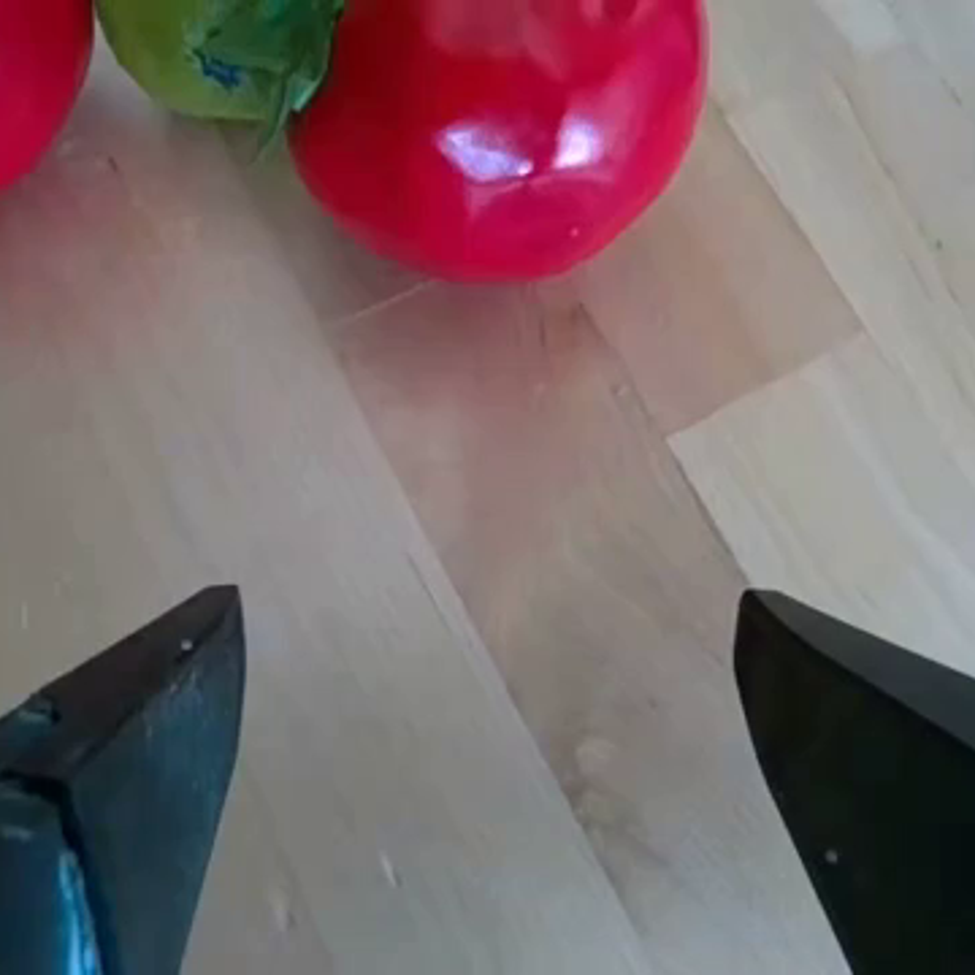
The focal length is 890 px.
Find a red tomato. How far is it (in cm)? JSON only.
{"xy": [488, 136], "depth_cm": 12.9}
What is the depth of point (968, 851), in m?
0.071
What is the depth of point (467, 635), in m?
0.155
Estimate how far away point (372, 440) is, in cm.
16.3
